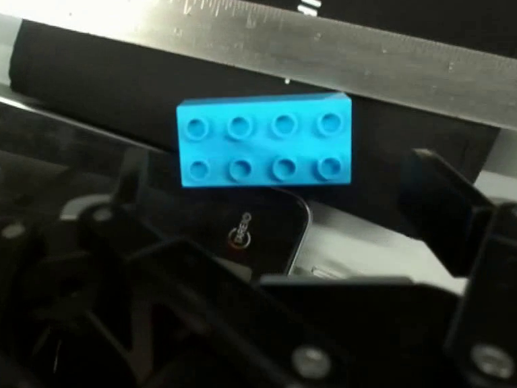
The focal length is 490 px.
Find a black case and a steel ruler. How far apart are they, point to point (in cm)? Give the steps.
Black case: pixel (130, 80), depth ≈ 23.0 cm
Steel ruler: pixel (226, 34), depth ≈ 20.4 cm
Difference in the image plane ≈ 4.5 cm
Depth difference = 23.0 - 20.4 = 2.6 cm
Straight-line distance = √(difference in the image plane² + depth difference²) = √(4.5² + 2.6²) = 5.2 cm
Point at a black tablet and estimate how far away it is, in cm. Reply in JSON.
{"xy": [22, 172], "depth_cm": 24.7}
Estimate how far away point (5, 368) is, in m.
0.074
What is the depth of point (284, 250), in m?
0.247
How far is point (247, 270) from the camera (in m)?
0.251
